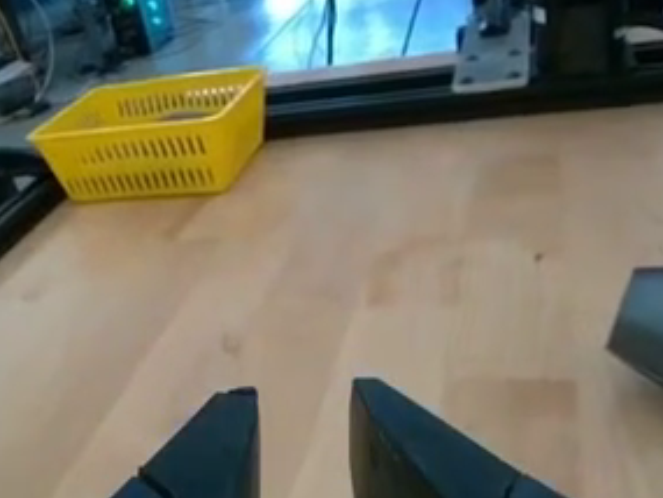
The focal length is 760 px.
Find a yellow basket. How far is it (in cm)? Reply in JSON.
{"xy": [161, 136], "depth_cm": 49.5}
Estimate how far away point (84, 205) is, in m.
0.550
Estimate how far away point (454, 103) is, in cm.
51.3
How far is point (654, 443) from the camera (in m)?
0.245
